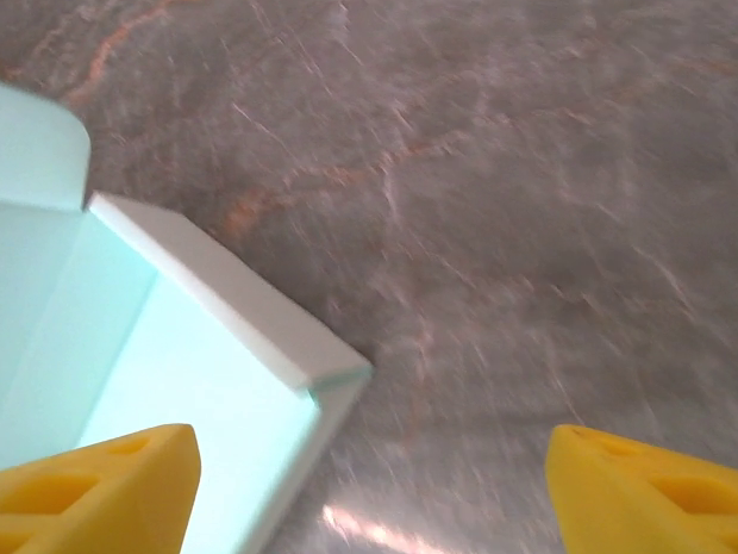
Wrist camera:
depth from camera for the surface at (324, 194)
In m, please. 0.164 m
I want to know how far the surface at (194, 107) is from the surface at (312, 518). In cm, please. 16.5 cm
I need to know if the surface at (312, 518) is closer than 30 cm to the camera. yes
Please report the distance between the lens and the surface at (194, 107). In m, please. 0.190 m
